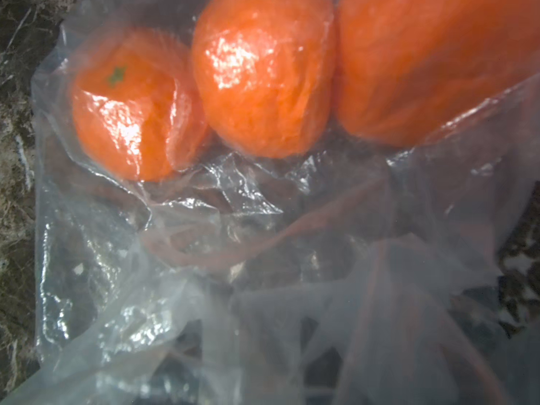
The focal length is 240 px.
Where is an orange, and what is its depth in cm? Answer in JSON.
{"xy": [264, 39], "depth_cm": 8.5}
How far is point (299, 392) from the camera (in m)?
0.090
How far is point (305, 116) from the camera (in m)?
0.093
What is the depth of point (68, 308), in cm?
14.6
